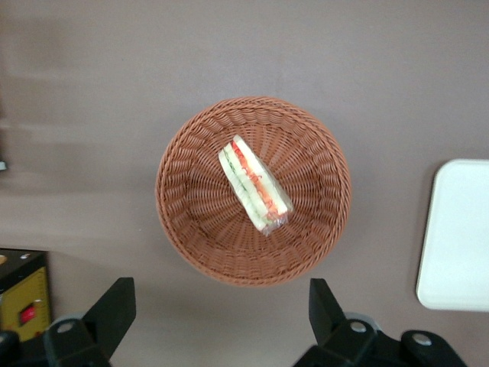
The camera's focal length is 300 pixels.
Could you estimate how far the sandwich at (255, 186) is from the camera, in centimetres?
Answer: I'd estimate 39.4 centimetres.
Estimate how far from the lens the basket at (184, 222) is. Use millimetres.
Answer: Approximately 483 millimetres.
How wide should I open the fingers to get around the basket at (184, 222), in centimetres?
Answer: Looks like 29.0 centimetres.
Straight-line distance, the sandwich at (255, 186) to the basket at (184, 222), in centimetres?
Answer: Roughly 15.6 centimetres in a straight line.
